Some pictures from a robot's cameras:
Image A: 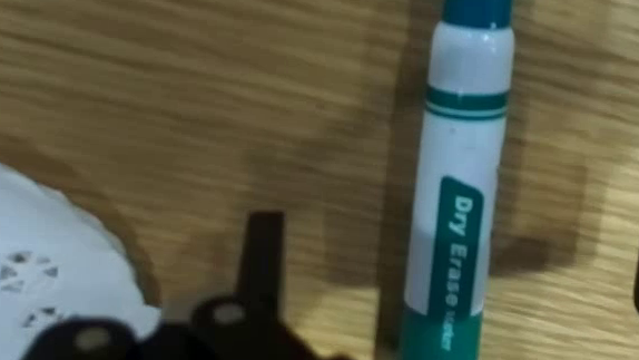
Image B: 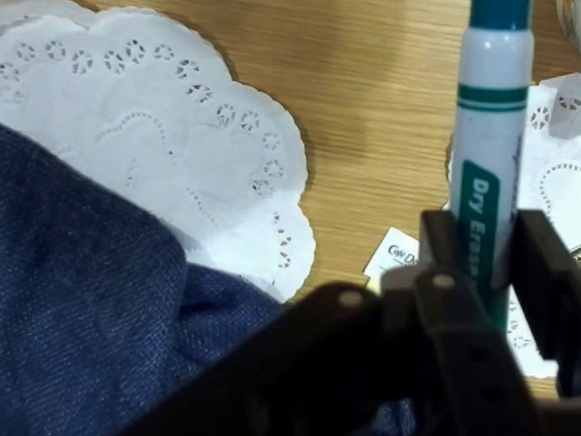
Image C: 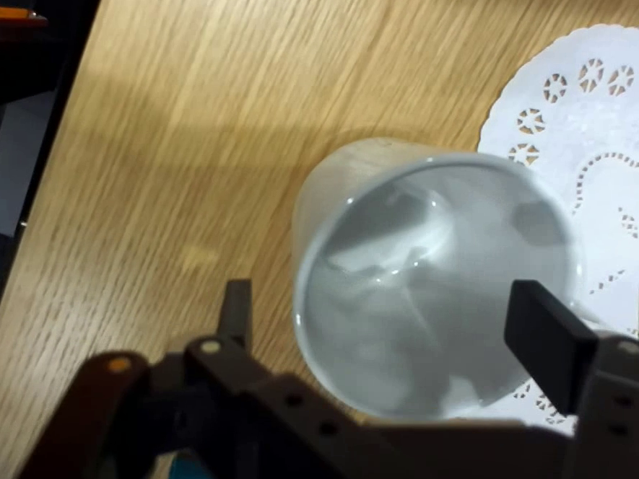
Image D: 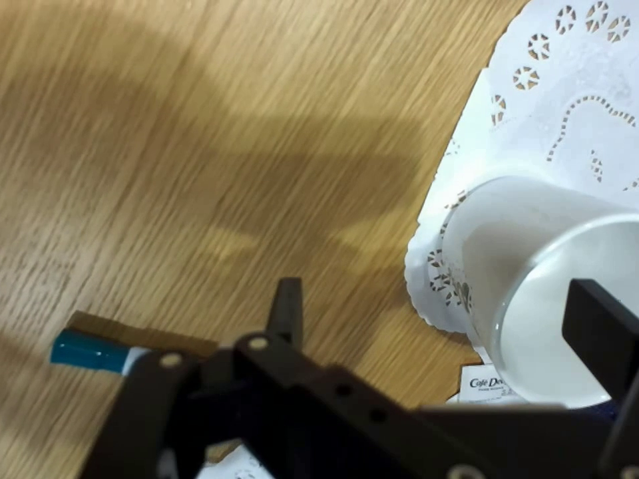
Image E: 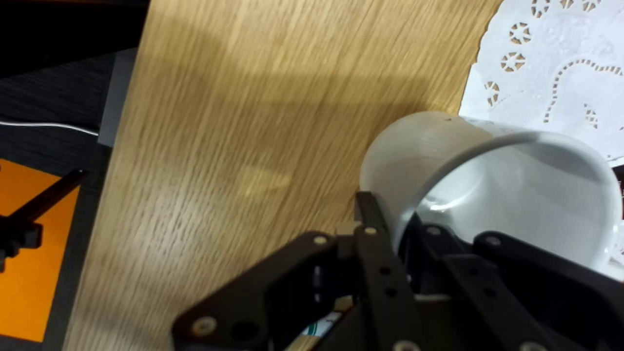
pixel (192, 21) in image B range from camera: 38 cm.
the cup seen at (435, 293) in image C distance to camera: 23 cm.
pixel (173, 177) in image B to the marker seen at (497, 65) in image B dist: 30 cm.
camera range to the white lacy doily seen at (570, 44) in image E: 21 cm.
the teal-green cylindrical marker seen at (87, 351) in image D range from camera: 25 cm.
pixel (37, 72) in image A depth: 17 cm.
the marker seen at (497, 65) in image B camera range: 14 cm.
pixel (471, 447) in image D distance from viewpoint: 8 cm.
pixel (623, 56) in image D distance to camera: 24 cm.
